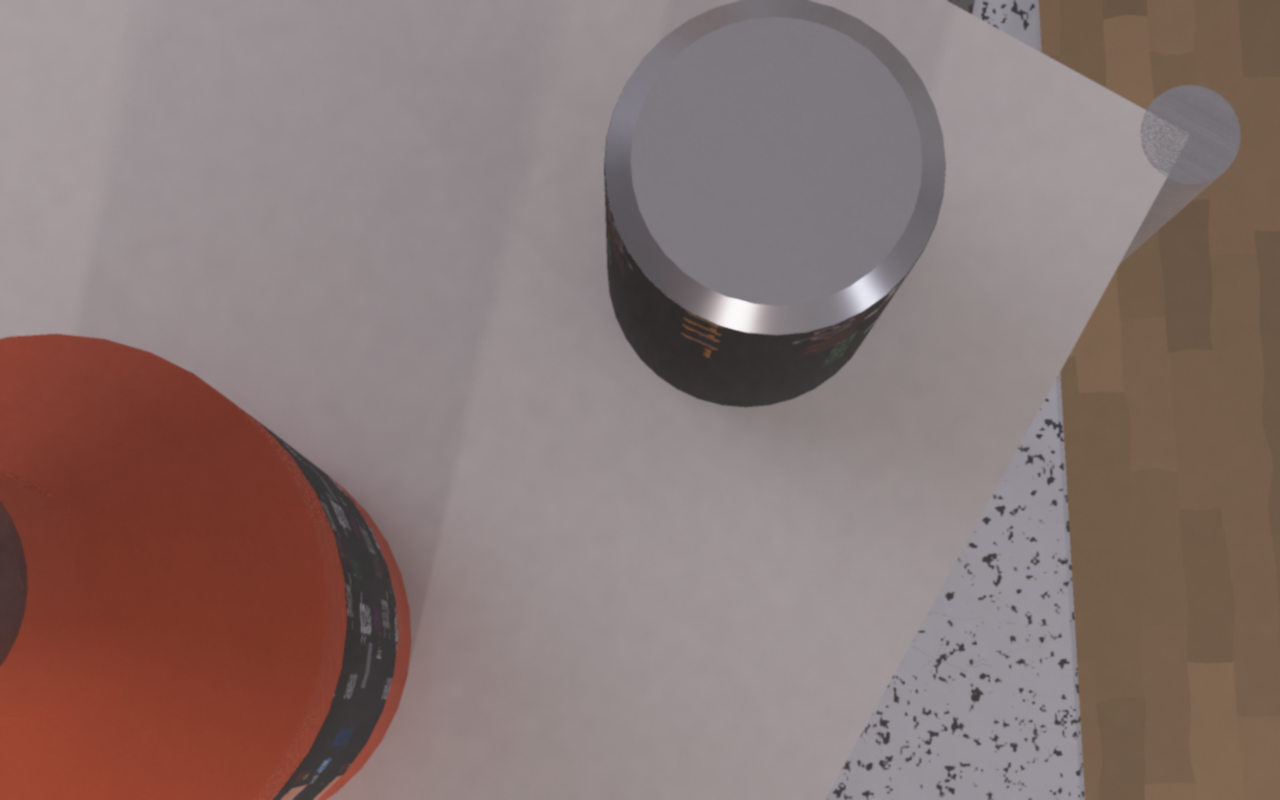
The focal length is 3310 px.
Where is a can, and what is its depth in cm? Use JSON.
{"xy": [766, 197], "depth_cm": 50.8}
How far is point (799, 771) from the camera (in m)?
0.634
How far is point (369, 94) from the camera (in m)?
0.645
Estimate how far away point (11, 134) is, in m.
0.644
